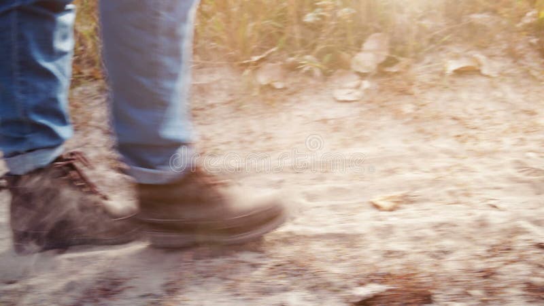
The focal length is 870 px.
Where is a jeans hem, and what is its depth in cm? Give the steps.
Position in the image: (32, 160)
Edge pixels: (7, 167), (63, 150)
Apparent size = sqrt((63 - 7)**2 + (167 - 150)**2) = 59 px
Physical size ~ 11.8 cm
Distance = focal length * physical size / apparent size = 870 * 11.8 / 59 = 174.0 cm
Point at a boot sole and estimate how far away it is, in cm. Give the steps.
Position in the image: (211, 238)
Edge pixels: (151, 243), (285, 220)
Apparent size = sqrt((285 - 151)**2 + (243 - 220)**2) = 136 px
Physical size ~ 27.6 cm
Distance = focal length * physical size / apparent size = 870 * 27.6 / 136 = 176.6 cm
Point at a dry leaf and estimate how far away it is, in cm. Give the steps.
Position in the image: (472, 65)
Edge pixels: (446, 64), (496, 67)
Apparent size = sqrt((496 - 446)**2 + (67 - 64)**2) = 50 px
Physical size ~ 14.2 cm
Distance = focal length * physical size / apparent size = 870 * 14.2 / 50 = 247.1 cm
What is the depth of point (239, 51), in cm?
265.2
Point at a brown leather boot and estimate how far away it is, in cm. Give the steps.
Position in the image: (205, 213)
Edge pixels: (140, 209), (285, 217)
Apparent size = sqrt((285 - 140)**2 + (217 - 209)**2) = 145 px
Physical size ~ 29.1 cm
Distance = focal length * physical size / apparent size = 870 * 29.1 / 145 = 174.6 cm
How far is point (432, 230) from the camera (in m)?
1.80
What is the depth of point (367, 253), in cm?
174.7
